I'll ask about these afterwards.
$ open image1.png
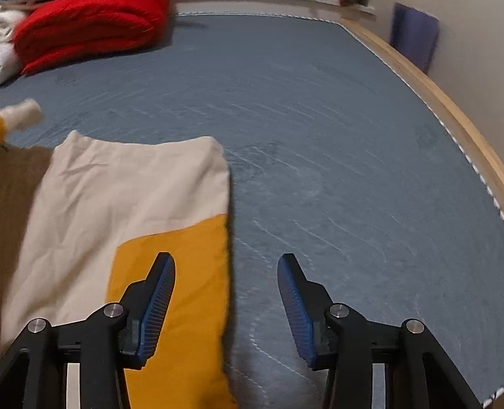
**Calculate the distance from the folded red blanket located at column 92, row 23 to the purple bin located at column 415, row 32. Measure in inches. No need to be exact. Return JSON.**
{"result_in": 51}

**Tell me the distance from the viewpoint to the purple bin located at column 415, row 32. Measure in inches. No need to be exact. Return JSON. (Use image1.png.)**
{"result_in": 34}

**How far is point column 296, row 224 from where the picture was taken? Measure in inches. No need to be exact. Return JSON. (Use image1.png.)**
{"result_in": 15}

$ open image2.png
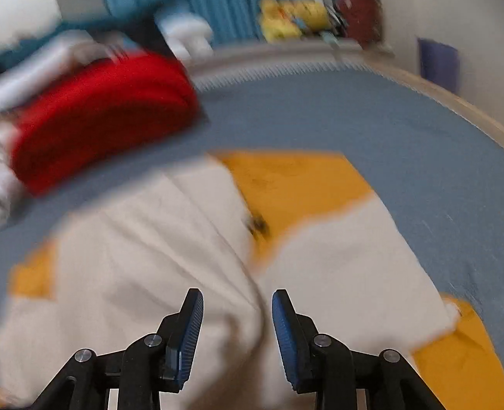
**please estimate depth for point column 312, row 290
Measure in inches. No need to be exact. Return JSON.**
{"result_in": 8}

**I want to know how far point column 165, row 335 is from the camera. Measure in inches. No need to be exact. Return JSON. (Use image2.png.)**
{"result_in": 3}

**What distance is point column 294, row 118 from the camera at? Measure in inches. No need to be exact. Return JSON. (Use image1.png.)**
{"result_in": 22}

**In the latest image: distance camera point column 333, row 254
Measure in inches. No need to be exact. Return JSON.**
{"result_in": 9}

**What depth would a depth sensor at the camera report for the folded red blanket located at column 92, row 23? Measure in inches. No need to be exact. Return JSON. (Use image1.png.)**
{"result_in": 24}

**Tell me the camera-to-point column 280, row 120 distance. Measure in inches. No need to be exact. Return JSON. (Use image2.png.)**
{"result_in": 22}

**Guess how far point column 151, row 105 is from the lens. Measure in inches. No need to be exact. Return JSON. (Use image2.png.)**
{"result_in": 18}

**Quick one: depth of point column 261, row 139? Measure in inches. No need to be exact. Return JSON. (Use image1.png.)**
{"result_in": 20}

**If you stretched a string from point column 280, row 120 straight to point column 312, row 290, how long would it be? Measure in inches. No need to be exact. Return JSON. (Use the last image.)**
{"result_in": 18}

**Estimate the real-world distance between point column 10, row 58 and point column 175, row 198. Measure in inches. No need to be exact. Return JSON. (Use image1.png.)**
{"result_in": 39}

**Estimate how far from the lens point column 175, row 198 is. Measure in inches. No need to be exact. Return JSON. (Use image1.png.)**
{"result_in": 15}

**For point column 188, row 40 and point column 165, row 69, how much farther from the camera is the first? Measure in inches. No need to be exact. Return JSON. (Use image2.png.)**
{"result_in": 13}

